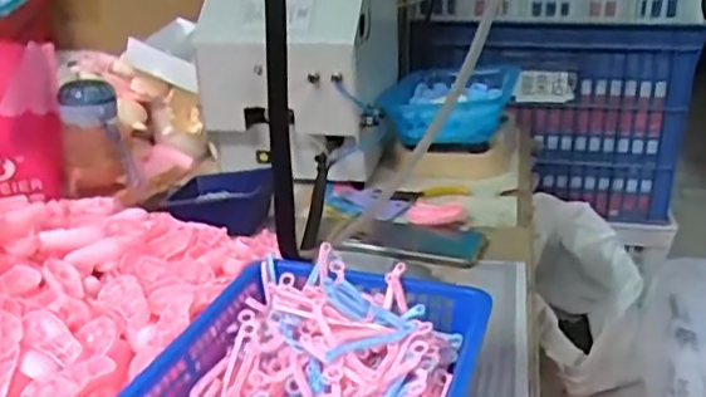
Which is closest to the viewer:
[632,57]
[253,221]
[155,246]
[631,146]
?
[155,246]

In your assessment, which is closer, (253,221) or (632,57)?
(253,221)

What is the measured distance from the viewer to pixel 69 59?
3.510 feet

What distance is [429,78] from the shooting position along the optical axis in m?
1.062

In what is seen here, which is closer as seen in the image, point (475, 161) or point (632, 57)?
point (475, 161)

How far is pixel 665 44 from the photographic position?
1.189m

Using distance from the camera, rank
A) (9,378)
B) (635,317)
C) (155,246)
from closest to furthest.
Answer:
1. (9,378)
2. (155,246)
3. (635,317)

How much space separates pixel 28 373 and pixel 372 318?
0.261m

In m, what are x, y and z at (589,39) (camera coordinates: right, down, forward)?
(0.405, -0.272, 1.216)

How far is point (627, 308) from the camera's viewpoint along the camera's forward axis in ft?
3.615

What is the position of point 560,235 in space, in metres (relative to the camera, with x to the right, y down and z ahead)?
(0.359, 0.064, 1.229)

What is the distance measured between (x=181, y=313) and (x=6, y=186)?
37.0 cm

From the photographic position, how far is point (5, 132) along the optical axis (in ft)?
2.560

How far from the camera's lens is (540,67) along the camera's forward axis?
1.284 metres

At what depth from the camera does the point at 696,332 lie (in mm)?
1109

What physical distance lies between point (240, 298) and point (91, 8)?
0.735 metres

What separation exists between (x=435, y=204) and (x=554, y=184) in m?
0.654

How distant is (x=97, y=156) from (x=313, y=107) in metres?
0.271

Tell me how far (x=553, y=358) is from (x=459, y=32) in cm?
54.0

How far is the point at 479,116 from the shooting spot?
36.05 inches

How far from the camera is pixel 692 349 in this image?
1.140 meters

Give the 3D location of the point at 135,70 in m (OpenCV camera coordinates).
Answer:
(-0.289, -0.169, 0.942)

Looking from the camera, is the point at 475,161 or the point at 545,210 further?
the point at 545,210
